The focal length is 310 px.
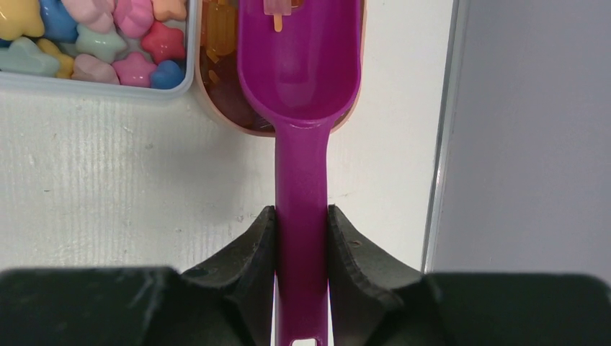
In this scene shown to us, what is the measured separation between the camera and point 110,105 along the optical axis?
17.8cm

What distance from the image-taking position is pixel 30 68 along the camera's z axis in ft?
0.45

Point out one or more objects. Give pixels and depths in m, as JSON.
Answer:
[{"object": "peach tub", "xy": [210, 108], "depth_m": 0.160}, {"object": "magenta scoop", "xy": [299, 79], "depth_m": 0.146}, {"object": "amber candies", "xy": [218, 32], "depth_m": 0.173}]

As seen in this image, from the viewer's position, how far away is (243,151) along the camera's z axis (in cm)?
21.5

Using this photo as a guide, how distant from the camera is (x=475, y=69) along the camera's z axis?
1.080ft

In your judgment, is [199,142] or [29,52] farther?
[199,142]

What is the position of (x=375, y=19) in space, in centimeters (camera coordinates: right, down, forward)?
(5.6, -12.5, 24.7)

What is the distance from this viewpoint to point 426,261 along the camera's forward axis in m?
0.34

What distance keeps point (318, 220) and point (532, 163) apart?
258 millimetres

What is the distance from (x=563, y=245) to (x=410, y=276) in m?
0.28

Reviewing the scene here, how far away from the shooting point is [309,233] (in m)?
0.13

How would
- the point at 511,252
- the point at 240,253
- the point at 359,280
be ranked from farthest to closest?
the point at 511,252
the point at 240,253
the point at 359,280

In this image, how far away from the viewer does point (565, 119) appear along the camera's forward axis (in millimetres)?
264

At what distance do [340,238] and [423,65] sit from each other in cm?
22.9

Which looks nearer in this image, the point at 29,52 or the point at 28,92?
the point at 29,52

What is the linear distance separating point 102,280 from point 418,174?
0.29m

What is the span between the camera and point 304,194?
12.8 centimetres

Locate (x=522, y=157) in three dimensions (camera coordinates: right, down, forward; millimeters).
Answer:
(205, -17, 291)
